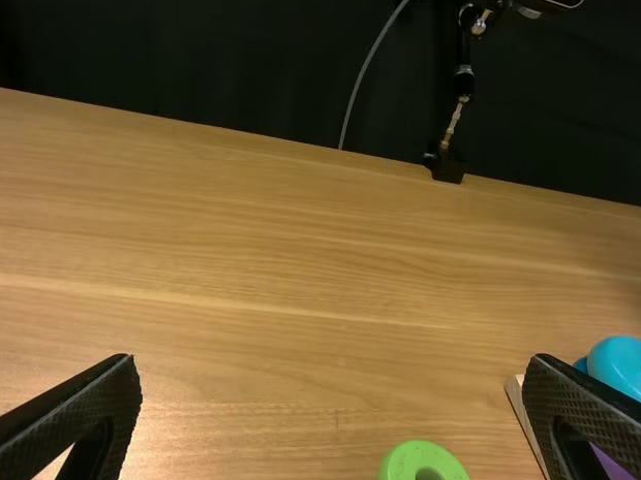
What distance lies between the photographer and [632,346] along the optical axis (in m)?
0.242

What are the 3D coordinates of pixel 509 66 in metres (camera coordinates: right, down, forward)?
(0.306, -0.283, 0.648)

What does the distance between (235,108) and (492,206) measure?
425mm

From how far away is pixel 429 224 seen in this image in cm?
48.2

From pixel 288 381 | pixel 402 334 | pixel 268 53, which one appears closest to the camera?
pixel 288 381

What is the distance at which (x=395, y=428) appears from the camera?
25.1 cm

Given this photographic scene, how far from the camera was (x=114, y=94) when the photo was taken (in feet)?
2.083

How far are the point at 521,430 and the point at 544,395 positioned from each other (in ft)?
0.786

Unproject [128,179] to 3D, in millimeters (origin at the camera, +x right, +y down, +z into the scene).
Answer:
(-199, -63, 420)

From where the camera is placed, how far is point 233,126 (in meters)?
0.671

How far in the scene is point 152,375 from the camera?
0.247m

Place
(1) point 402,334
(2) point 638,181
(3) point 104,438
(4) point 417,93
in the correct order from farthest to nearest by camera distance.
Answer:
(2) point 638,181 > (4) point 417,93 > (1) point 402,334 > (3) point 104,438

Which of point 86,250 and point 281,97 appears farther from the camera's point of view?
point 281,97

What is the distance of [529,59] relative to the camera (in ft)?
2.111

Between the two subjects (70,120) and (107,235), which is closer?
(107,235)

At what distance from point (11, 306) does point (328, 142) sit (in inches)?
20.64

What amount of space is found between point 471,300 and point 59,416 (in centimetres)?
36.4

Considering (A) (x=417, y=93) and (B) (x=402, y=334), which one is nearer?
(B) (x=402, y=334)

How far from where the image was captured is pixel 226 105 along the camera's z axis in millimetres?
652

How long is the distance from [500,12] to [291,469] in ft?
1.631

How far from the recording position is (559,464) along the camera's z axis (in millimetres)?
69

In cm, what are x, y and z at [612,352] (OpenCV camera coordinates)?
(17.1, 6.6, 23.3)

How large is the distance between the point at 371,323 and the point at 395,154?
0.453 metres
